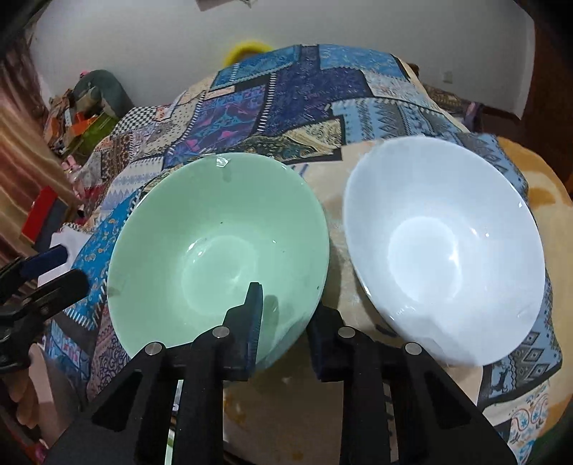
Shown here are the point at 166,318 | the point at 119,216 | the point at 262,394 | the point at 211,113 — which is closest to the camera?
the point at 262,394

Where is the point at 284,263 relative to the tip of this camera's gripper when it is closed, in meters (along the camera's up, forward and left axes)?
(0.021, 0.005, -0.002)

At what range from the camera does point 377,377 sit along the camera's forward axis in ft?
0.174

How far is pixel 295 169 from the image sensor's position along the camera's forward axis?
171 millimetres

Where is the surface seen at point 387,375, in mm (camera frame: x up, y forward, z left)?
(-50, 63, -39)

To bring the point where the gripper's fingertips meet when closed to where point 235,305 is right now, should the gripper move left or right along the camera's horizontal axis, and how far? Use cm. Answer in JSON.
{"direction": "left", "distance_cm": 3.1}

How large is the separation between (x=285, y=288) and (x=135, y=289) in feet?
0.347

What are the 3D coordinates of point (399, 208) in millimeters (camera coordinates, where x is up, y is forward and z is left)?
(21, 140, -84)

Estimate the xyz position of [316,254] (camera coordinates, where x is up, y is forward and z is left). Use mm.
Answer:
(-8, 103, -17)

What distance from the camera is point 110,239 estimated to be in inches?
9.12

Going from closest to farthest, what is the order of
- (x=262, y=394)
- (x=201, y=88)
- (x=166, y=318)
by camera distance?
(x=262, y=394)
(x=166, y=318)
(x=201, y=88)

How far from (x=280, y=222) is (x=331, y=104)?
0.845 ft

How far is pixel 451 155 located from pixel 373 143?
0.071 metres

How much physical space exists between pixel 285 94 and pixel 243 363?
0.447m

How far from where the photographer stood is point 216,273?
6.06 inches

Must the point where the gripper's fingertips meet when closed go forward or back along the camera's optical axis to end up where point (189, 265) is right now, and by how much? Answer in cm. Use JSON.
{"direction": "forward", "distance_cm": 3.2}

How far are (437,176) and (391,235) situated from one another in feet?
0.193

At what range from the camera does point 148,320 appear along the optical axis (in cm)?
12.5

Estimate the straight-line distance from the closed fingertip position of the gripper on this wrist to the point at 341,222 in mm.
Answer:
66

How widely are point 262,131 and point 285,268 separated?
0.308 m

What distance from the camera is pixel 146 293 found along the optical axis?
13.5cm

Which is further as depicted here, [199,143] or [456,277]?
[199,143]

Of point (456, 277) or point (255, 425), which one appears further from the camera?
point (456, 277)

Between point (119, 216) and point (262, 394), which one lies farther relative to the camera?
point (119, 216)

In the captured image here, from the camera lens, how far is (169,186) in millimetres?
149

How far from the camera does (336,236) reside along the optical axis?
0.147 metres

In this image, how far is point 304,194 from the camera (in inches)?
4.63
